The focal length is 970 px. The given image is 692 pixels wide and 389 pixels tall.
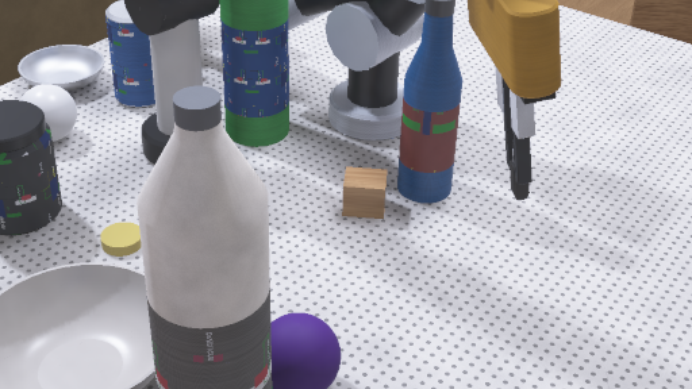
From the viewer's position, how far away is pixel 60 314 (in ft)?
2.882

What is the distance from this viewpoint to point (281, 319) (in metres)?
0.805

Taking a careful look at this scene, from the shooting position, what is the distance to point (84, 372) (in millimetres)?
838

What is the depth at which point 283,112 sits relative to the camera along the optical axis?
1.132 meters

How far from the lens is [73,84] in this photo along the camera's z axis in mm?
1201

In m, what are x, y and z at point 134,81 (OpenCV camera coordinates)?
(-0.256, -0.137, 1.175)

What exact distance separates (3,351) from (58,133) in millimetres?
342

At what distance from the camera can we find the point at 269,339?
0.726m

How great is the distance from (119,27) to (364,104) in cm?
30.1

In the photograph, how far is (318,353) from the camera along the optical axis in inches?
30.93

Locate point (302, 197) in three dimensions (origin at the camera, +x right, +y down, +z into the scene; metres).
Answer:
(-0.048, 0.003, 1.058)

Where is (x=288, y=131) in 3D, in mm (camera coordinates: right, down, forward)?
(-69, -75, 1164)

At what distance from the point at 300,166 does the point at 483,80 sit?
12.45 inches

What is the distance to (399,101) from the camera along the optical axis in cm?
116.3

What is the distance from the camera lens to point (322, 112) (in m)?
1.205
